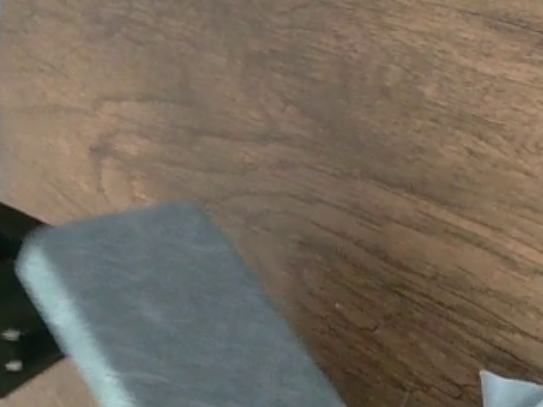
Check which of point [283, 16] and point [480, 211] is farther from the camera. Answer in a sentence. Point [283, 16] is deeper.
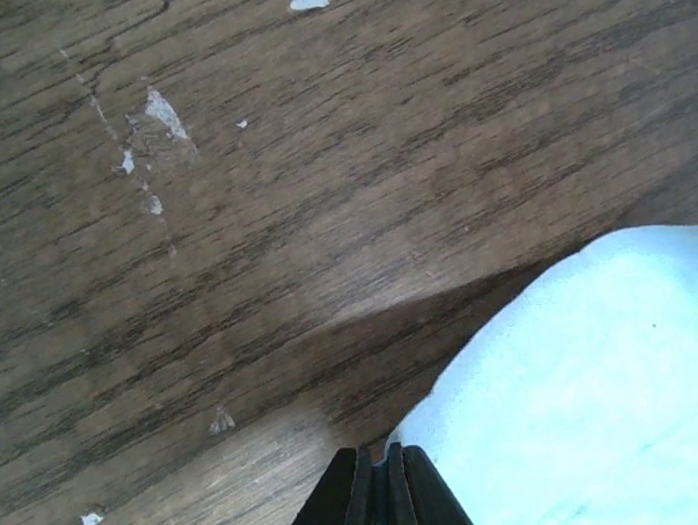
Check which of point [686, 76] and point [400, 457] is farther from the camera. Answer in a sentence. Point [686, 76] is deeper.
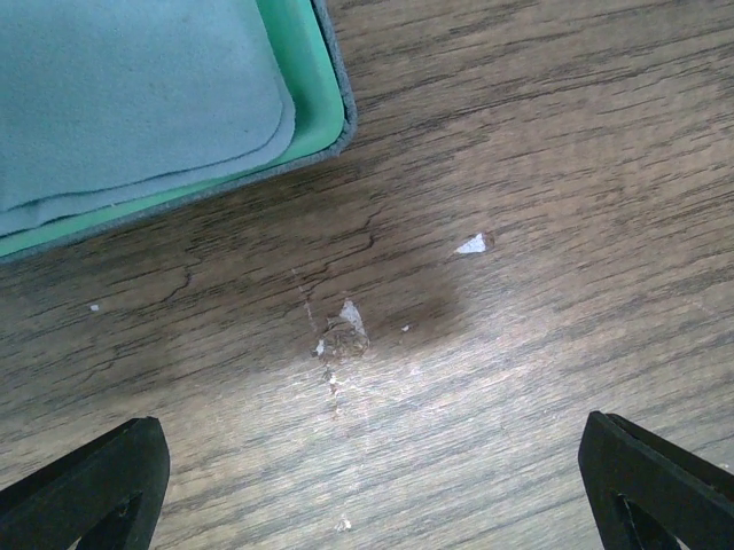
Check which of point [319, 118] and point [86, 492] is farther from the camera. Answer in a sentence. Point [319, 118] is deeper.
